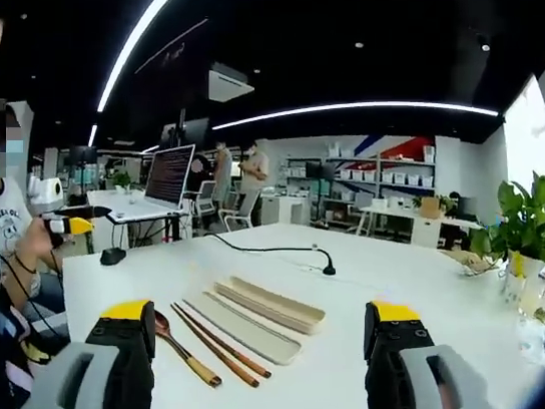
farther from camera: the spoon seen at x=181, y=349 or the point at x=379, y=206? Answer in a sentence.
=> It would be the point at x=379, y=206.
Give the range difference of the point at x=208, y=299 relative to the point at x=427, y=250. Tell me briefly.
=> Just about -41.2 cm.
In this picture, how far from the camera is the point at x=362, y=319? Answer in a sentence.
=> The camera is 33.4 cm from the point at x=362, y=319.
